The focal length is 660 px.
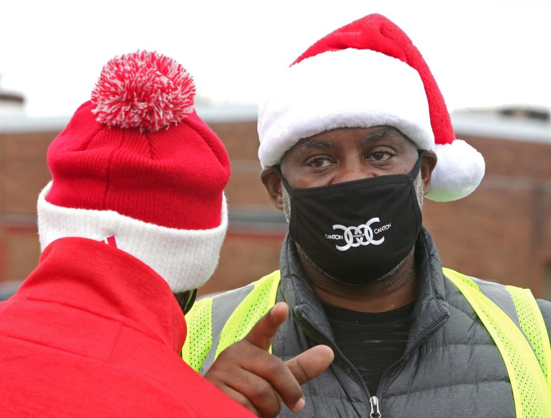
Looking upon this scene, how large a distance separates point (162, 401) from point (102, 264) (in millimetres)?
383

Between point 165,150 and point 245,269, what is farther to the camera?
point 245,269

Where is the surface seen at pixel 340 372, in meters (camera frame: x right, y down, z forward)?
(0.23, 0.58, 2.31)

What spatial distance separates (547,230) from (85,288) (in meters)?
23.9

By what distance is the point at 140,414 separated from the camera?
1.38 metres

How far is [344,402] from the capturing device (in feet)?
7.39

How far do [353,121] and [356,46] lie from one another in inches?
16.8

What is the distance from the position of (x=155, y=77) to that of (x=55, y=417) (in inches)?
37.2

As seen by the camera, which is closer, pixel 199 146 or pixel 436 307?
pixel 199 146

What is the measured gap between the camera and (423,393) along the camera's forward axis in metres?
2.26

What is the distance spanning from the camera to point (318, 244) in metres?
2.46

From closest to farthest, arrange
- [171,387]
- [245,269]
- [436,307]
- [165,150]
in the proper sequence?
[171,387], [165,150], [436,307], [245,269]

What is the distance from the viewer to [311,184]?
2.55m

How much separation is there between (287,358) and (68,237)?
105cm

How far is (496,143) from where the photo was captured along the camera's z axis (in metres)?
23.1

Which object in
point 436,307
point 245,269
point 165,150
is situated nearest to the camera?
point 165,150

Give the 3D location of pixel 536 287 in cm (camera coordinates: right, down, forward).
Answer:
(921, 279, 2323)

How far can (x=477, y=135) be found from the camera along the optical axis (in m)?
23.0

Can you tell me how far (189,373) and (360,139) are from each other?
4.20 ft

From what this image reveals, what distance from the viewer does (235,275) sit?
22719 mm

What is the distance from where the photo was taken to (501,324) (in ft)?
7.97

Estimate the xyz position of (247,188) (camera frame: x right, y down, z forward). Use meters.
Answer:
(-0.96, -0.69, 22.23)

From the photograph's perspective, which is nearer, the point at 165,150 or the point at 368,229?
the point at 165,150
